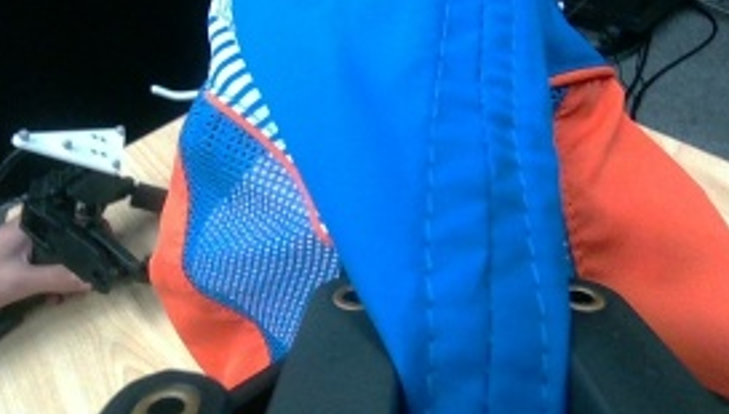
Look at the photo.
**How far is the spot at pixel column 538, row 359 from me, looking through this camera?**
The camera is 6.7 centimeters from the spot at pixel column 538, row 359.

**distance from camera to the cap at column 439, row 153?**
The cap at column 439, row 153 sits about 7.6 centimeters away.

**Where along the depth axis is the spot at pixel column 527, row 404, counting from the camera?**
The camera is 6.6 centimeters from the spot at pixel column 527, row 404.

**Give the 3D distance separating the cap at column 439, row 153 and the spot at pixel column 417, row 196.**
approx 0.7 centimeters

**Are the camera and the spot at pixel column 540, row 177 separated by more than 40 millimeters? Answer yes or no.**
yes

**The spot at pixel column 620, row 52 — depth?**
About 170.9 centimeters from the camera.

